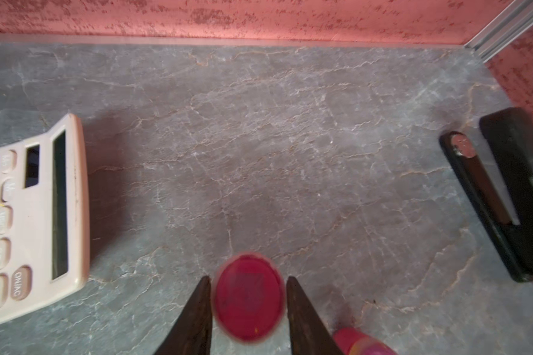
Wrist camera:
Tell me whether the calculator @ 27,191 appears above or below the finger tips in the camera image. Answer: above
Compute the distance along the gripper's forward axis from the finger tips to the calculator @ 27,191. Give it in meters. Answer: 0.059 meters
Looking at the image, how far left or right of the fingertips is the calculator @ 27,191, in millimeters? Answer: left: 159 millimeters
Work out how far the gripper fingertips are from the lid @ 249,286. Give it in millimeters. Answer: 17 millimeters
